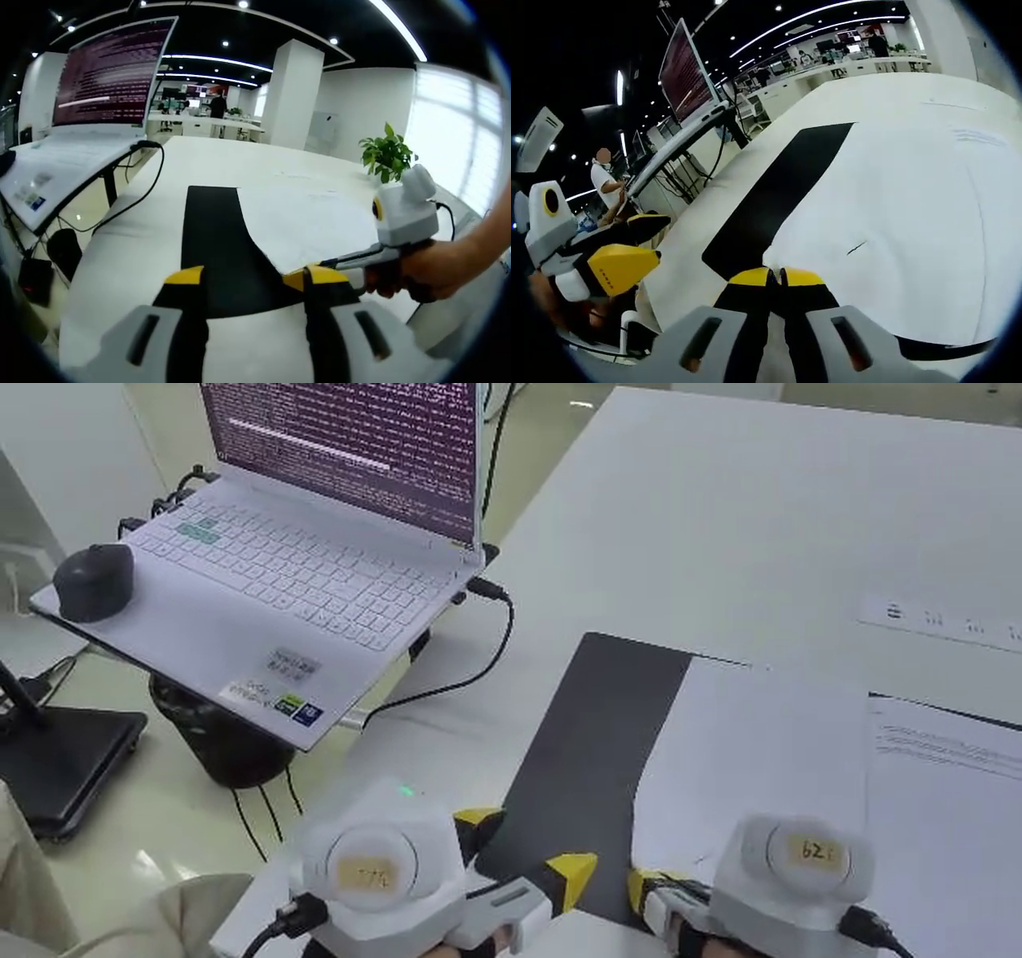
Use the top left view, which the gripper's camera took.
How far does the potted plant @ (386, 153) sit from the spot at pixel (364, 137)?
7.3 feet

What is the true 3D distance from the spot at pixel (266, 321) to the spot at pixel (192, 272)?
0.4 feet

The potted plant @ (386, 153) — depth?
2.5 feet

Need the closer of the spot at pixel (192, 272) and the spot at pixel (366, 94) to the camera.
the spot at pixel (192, 272)

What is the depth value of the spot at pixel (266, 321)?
0.5 feet

